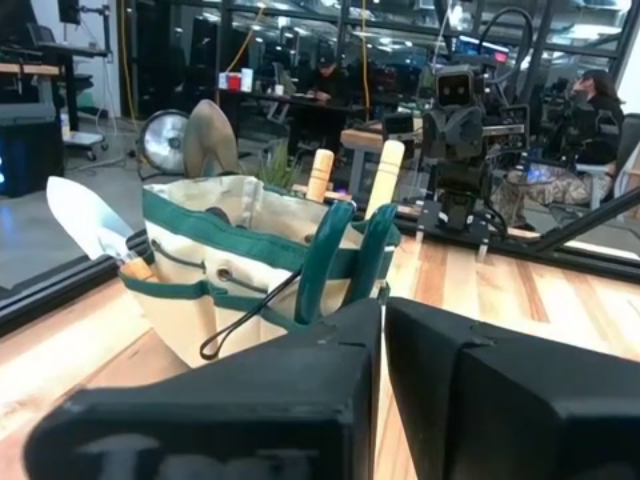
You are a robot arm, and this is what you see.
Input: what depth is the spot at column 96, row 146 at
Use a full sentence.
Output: Looking through the camera, the spot at column 96, row 146 is about 3.98 metres away.
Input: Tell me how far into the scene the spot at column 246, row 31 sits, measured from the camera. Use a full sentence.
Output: From the lens, the spot at column 246, row 31 is about 4.23 metres away.
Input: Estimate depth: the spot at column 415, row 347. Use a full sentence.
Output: The estimated depth of the spot at column 415, row 347 from the camera is 0.08 metres.
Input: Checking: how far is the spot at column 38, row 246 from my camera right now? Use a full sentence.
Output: From the viewpoint of this photo, the spot at column 38, row 246 is 2.37 metres away.
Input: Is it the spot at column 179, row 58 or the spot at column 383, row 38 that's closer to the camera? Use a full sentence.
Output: Of the spot at column 179, row 58 and the spot at column 383, row 38, the one in front from the camera's view is the spot at column 383, row 38.
